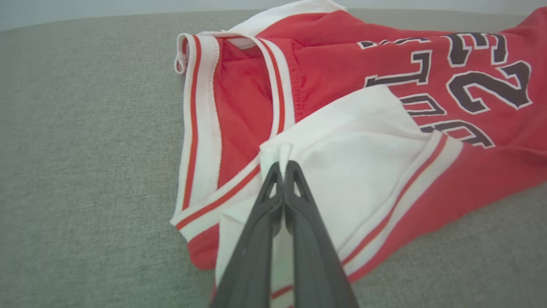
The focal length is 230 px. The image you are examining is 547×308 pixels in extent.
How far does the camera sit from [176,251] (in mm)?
113

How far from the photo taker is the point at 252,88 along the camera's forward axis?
6.15 inches

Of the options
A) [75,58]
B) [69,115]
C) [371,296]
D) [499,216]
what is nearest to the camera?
[371,296]

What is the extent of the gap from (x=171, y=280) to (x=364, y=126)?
5.33 inches

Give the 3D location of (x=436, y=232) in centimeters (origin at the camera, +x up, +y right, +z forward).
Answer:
(-4.6, 9.6, 12.4)

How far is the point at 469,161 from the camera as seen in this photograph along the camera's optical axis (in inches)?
5.01

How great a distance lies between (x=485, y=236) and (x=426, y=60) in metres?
0.134

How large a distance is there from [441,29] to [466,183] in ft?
0.830

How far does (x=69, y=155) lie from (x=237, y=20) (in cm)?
21.4

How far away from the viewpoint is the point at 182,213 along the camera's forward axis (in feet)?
0.383

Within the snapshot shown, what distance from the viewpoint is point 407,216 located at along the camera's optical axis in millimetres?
113

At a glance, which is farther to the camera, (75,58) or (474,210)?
(75,58)

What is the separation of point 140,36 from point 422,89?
0.273 m

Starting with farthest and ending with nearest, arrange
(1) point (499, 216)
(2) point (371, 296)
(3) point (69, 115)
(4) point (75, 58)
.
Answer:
(4) point (75, 58), (3) point (69, 115), (1) point (499, 216), (2) point (371, 296)

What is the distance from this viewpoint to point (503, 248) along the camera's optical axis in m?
0.121

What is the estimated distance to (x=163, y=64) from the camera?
0.199 metres

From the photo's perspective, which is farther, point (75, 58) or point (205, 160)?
point (75, 58)

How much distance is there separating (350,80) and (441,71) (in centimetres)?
8.8

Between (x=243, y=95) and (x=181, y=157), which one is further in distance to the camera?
(x=243, y=95)

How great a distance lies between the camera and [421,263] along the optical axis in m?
0.115

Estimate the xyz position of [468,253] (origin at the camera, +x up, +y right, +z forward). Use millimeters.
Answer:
(-58, 113, 118)

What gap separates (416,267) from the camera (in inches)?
4.49

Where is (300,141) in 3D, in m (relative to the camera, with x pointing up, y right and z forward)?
(0.007, 0.016, 0.130)
